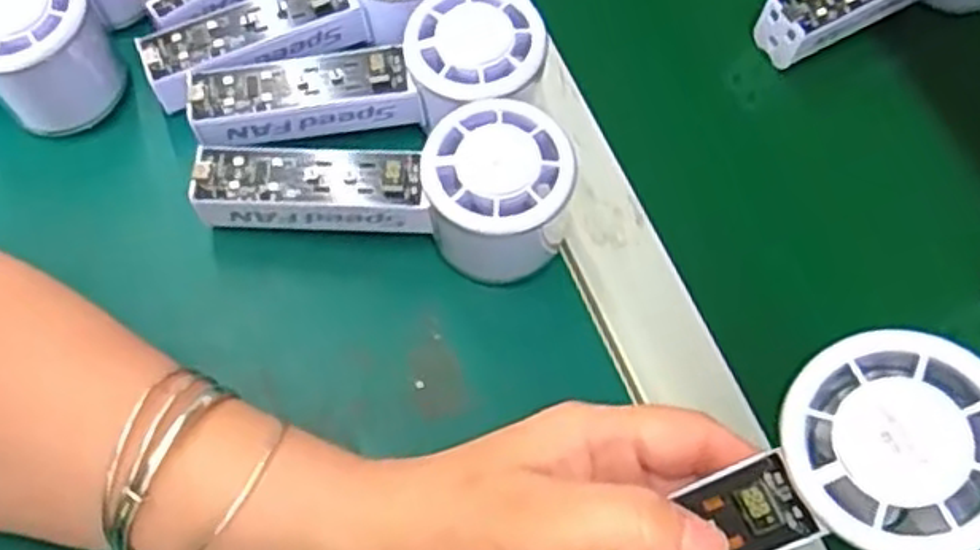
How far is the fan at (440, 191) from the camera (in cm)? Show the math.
Edge pixels: (198, 150), (565, 226)
Physical size: about 15.2 cm
Apparent size = sqrt((565 - 198)^2 + (226 - 150)^2) = 375 px
Focal length: about 920 px
Distance from the camera = focal length * physical size / apparent size = 920 * 15.2 / 375 = 37.3 cm
